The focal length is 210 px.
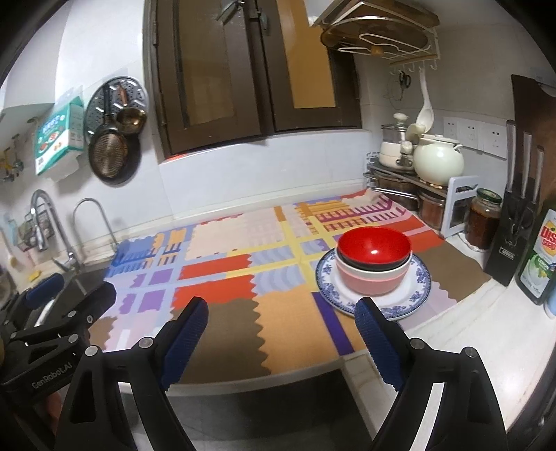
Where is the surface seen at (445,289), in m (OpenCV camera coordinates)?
(0.308, 0.096, 0.308)

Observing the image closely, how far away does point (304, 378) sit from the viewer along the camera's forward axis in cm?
23.4

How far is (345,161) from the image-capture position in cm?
70.9

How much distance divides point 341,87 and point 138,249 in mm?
929

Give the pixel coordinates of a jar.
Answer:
(483, 219)

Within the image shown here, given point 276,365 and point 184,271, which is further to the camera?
point 184,271

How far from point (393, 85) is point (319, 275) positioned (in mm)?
693

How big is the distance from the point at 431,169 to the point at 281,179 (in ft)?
1.533

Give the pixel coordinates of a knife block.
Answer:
(514,226)

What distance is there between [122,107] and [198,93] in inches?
10.31

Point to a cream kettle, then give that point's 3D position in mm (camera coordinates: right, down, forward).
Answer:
(438, 163), at (377, -181, 391)

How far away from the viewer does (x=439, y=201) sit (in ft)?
1.452

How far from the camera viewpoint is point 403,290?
1.029ft

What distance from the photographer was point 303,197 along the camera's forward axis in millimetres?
727

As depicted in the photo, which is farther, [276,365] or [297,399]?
[276,365]

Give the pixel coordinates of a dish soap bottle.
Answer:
[542,257]

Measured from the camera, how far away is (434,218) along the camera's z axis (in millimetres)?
479

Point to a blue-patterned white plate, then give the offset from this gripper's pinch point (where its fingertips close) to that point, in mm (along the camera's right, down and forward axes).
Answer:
[419, 278], offset (244, 34, 192)

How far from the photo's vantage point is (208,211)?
0.692 metres

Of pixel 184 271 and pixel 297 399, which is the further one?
pixel 184 271

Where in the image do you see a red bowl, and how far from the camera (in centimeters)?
(374, 245), 34.7 centimeters

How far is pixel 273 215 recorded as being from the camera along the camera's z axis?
0.677m

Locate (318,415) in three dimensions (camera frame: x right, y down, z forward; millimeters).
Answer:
(44, 209, 186)
